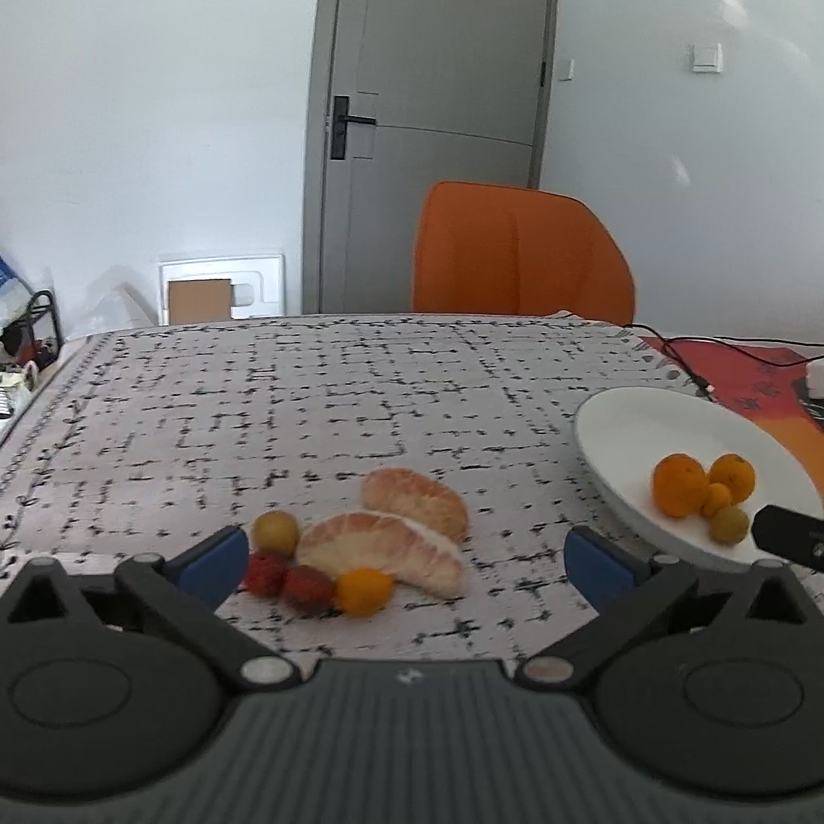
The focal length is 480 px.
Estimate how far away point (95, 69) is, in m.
1.068
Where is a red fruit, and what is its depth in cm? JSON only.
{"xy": [308, 592], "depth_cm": 20.5}
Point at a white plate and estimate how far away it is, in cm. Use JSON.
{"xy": [626, 429], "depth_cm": 35.0}
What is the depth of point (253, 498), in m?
0.278
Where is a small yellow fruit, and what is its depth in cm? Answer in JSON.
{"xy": [275, 531], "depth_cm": 23.5}
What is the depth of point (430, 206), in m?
0.753
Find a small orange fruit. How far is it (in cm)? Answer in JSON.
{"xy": [677, 481], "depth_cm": 27.1}
